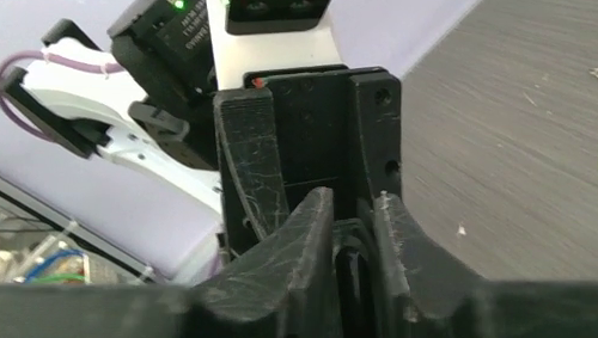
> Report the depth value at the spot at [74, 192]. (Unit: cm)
Approx. 82.0 centimetres.
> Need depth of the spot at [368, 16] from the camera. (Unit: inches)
Approx. 34.5 inches.
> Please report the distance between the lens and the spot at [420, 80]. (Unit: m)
Approx. 0.822 metres.
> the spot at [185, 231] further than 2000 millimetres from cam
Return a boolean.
False
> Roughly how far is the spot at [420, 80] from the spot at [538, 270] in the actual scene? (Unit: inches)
Approx. 16.1 inches.
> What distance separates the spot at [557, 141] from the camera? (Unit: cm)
Approx. 57.6 centimetres.
